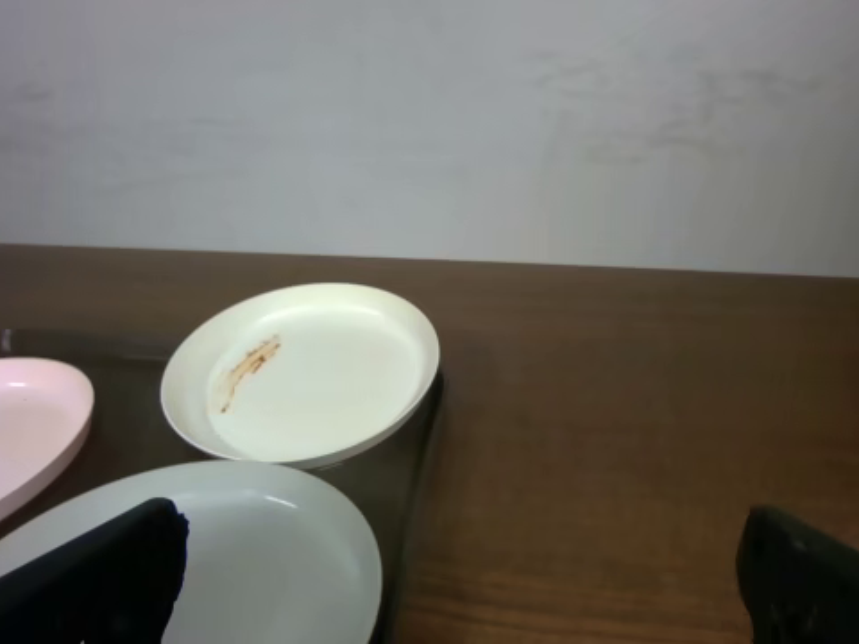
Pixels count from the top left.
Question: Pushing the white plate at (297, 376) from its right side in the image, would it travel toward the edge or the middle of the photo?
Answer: the edge

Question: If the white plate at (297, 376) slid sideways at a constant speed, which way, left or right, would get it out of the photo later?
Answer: right

